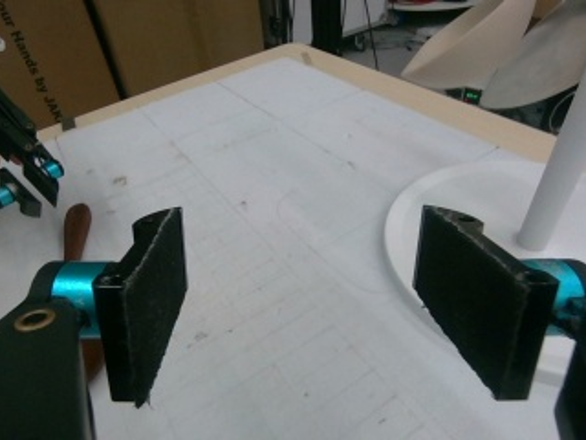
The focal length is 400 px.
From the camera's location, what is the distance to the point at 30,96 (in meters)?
1.619

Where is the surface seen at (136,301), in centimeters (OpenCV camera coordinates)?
(-2.8, 1.5, 6.9)

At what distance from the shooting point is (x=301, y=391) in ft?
0.789

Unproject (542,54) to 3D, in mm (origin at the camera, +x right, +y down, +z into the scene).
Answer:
(143, -96, 240)

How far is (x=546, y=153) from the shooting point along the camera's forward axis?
1.328 feet

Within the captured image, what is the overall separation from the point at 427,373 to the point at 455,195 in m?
0.163

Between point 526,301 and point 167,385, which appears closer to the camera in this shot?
point 526,301

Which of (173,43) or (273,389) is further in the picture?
(173,43)

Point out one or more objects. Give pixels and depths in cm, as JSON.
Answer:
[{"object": "cardboard box", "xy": [37, 46], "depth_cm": 154.7}]

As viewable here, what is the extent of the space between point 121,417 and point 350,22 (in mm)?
2526

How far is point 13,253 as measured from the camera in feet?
1.164

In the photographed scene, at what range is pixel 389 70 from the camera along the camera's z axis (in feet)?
7.181

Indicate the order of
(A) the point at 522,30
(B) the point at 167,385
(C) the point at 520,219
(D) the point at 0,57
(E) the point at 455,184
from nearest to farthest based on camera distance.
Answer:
(A) the point at 522,30, (B) the point at 167,385, (C) the point at 520,219, (E) the point at 455,184, (D) the point at 0,57

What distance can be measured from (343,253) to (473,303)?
0.238 meters

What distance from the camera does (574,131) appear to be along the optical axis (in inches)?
9.40

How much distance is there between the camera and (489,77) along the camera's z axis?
0.834ft

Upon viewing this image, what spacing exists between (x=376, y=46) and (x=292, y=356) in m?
2.538

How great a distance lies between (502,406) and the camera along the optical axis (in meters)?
0.228
